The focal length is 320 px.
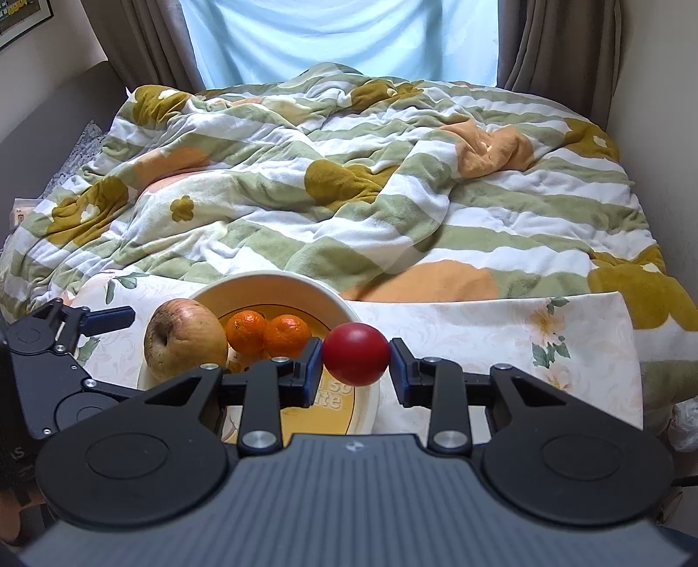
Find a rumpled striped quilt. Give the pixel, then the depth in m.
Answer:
(349, 183), 0.602 m

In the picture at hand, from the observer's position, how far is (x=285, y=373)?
0.10 metres

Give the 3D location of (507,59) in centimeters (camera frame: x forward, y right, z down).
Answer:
(90.8, 56.4, -76.0)

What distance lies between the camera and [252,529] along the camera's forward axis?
0.112ft

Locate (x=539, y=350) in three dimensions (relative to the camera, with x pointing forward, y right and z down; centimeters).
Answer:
(22.9, 15.3, 6.8)

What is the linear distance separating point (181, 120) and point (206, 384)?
0.93 metres

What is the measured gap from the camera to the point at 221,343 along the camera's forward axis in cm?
22.0

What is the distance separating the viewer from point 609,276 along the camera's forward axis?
0.38 metres

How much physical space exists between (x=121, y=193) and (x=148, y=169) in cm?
12.9

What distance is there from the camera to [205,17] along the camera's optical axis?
3.332 ft

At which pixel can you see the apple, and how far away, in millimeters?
(186, 338), 202 millimeters

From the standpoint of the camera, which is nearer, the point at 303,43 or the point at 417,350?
the point at 417,350

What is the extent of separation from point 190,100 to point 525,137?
92.3 centimetres

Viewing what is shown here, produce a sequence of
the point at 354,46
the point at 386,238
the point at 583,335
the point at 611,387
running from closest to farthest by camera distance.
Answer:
the point at 611,387
the point at 583,335
the point at 386,238
the point at 354,46

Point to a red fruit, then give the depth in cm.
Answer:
(357, 353), 12.8 cm

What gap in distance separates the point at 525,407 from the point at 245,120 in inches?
34.75

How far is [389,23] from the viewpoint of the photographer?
0.99 m

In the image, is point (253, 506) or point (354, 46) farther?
point (354, 46)

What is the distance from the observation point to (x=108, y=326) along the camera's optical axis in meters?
0.20

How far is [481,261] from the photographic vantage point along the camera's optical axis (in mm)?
478
